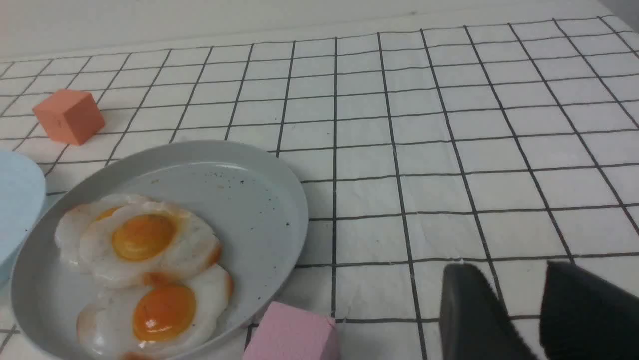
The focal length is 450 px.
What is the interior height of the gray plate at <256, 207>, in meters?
0.016
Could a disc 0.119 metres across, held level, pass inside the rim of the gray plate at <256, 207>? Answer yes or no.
Yes
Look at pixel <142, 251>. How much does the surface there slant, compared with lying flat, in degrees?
24
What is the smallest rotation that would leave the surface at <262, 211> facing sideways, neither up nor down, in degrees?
89
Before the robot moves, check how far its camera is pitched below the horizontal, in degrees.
42
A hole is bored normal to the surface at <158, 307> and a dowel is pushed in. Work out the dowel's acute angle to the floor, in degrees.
87
